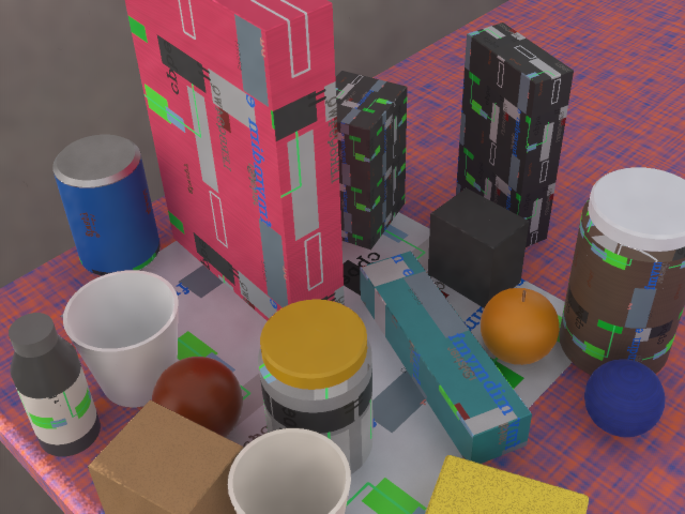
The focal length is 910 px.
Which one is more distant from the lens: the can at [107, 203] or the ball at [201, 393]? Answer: The can
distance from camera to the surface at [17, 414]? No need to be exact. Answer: 71cm
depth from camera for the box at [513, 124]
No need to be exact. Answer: 76cm
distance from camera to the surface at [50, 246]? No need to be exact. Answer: 115cm
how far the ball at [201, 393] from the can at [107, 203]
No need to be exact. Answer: 21cm
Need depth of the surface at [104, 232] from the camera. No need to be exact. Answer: 78cm
